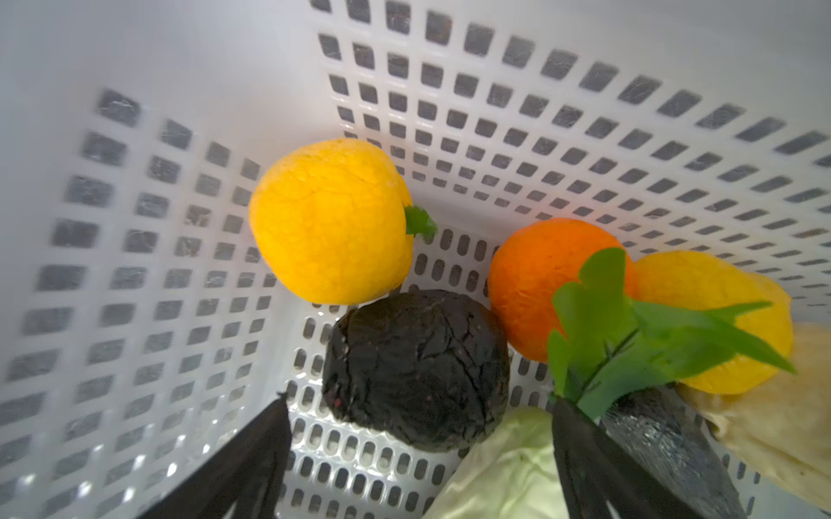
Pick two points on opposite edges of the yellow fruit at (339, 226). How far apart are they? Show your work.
Actual size: about 6.0 cm
Endpoints: (289, 154), (386, 294)
Size in pixels = sqrt((386 - 289)^2 + (294 - 154)^2) = 170 px
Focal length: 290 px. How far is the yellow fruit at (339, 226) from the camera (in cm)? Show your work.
Distance from the camera = focal length * actual size / size in pixels = 290 * 6.0 / 170 = 10.2 cm
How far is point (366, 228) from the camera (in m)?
0.098
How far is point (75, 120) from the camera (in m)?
0.070
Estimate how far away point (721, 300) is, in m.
0.104
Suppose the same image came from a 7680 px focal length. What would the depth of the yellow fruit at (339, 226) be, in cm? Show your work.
Distance from the camera = focal length * actual size / size in pixels = 7680 * 6.0 / 170 = 271.1 cm
